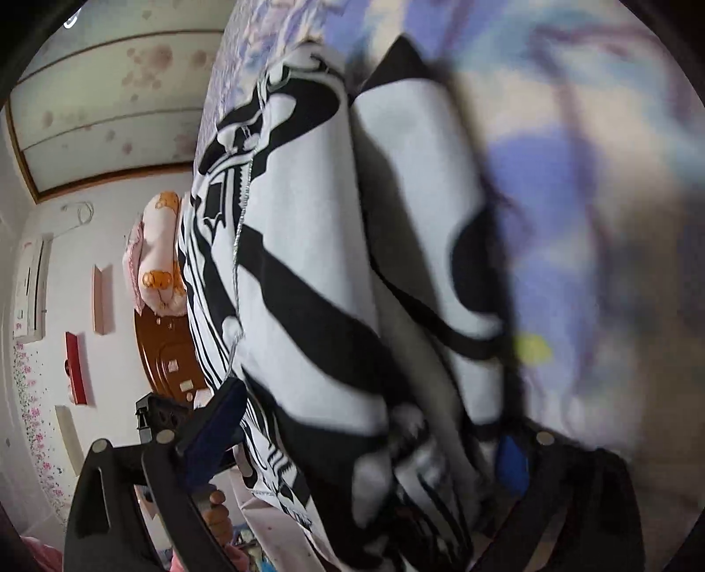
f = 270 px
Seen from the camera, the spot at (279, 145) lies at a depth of 6 cm.
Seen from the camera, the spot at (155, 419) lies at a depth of 23 cm.
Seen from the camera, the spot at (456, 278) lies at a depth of 6 cm.
